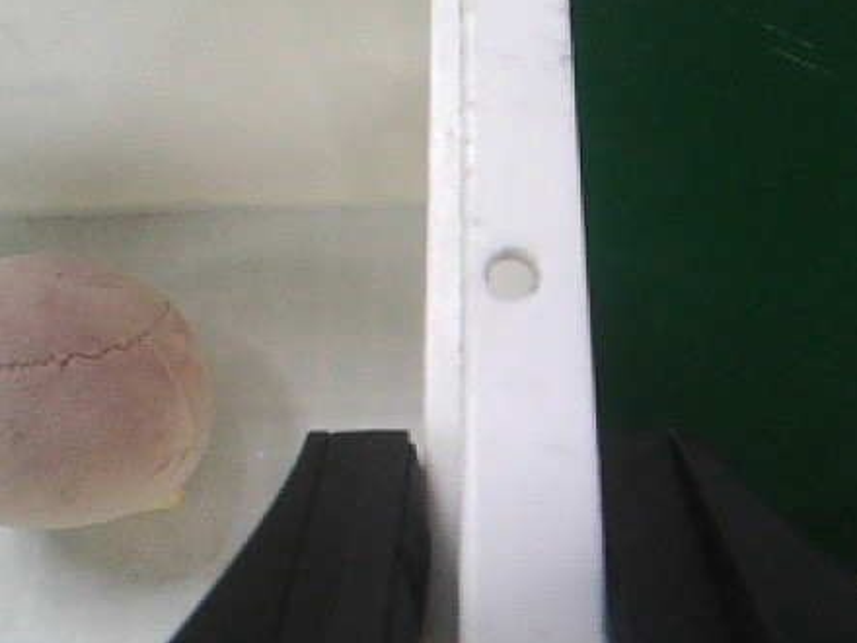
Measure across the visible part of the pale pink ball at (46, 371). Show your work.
Actual span ≈ 8.6 cm
Edges: (46, 254), (46, 527)
Span in the image = 527 - 254 = 273 px
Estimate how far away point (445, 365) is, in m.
0.105
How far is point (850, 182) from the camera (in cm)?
44.5
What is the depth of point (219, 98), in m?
0.290
